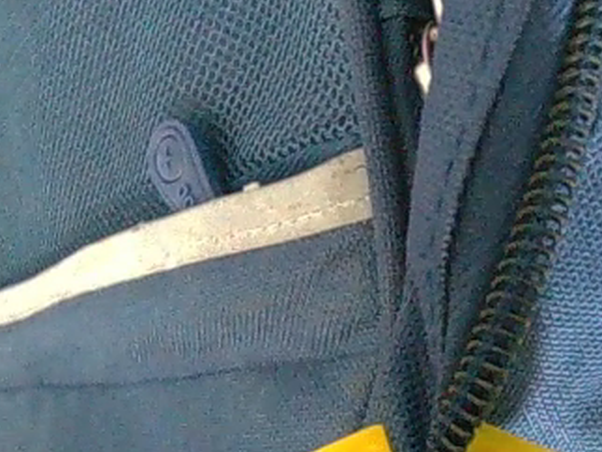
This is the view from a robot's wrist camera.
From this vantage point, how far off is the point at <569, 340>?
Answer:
~9.1 cm
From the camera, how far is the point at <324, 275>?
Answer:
~12.7 cm
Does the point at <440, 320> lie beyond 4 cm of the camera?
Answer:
yep
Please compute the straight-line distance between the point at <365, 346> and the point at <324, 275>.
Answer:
~1.4 cm
